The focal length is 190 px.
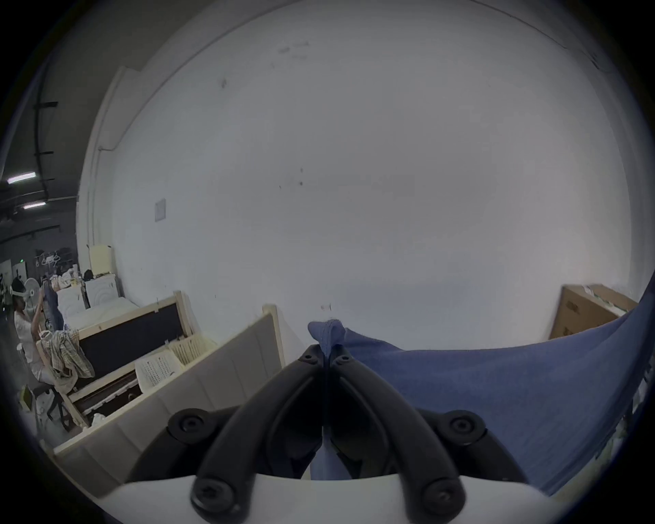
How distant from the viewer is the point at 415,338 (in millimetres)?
761

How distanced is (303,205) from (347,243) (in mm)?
251

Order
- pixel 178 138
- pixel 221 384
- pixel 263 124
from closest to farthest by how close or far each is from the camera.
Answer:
pixel 221 384
pixel 263 124
pixel 178 138

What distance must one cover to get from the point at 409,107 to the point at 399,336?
0.99 m

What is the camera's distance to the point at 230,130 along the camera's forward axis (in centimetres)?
83.8

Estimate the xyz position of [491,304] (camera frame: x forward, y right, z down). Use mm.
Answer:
(634, 709, 181)

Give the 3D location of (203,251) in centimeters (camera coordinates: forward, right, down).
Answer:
(102.7, -76.0, -6.7)

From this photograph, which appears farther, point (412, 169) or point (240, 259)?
point (240, 259)

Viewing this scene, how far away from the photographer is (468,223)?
0.62m

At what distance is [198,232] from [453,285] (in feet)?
4.50

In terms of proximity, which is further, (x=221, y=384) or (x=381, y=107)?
(x=381, y=107)

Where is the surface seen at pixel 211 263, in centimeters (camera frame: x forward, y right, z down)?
(102.1, -69.1, 0.2)

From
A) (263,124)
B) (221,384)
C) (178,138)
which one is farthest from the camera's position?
(178,138)

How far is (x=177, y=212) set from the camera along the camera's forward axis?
1054mm

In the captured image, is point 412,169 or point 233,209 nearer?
point 412,169

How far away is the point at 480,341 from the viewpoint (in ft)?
2.19

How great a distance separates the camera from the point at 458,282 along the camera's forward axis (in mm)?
672

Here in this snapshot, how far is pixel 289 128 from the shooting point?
2.473 ft

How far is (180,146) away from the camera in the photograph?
3.167 feet

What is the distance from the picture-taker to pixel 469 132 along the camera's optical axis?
1.744 ft

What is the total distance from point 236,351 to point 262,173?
790 mm

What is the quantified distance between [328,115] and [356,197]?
0.41 m

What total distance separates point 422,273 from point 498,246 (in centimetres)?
36.1
